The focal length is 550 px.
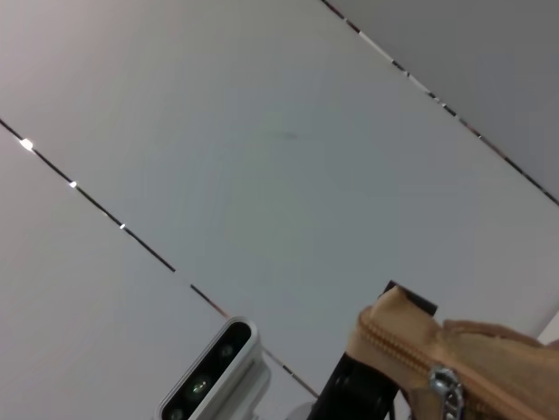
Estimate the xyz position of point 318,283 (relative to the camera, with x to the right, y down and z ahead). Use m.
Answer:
(0.052, 0.098, 0.729)

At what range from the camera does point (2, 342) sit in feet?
2.315

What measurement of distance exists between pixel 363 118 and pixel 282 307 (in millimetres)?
279

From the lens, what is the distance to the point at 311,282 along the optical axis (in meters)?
0.729

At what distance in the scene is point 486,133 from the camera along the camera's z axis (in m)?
0.734

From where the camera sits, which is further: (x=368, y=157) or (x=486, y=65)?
(x=368, y=157)

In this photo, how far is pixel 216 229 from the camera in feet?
2.394

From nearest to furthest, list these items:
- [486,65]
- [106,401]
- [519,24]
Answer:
[519,24], [486,65], [106,401]

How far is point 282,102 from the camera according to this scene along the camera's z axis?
0.747 m

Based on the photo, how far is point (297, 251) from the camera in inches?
28.80

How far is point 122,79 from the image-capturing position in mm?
742

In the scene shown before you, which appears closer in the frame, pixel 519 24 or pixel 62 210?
pixel 519 24

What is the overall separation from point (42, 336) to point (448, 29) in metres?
0.620

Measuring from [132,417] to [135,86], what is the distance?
431mm

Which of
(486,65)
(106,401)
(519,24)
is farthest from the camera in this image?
(106,401)

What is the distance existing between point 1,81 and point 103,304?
12.69 inches

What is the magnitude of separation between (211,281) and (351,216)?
0.206 metres

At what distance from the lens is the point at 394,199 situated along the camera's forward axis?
74.1 centimetres

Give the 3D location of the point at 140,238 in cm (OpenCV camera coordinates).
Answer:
(-18.2, 3.7, 72.5)

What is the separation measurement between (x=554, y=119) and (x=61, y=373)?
2.191ft

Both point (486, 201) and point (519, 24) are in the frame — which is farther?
point (486, 201)

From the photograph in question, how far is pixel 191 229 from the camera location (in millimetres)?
728

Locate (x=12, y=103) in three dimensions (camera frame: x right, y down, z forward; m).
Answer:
(-0.349, -0.139, 0.732)
